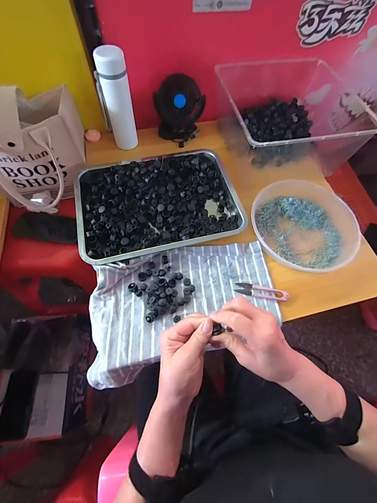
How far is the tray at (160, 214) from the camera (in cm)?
52.6
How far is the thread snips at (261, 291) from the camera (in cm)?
46.7
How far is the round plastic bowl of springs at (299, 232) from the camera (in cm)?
52.5
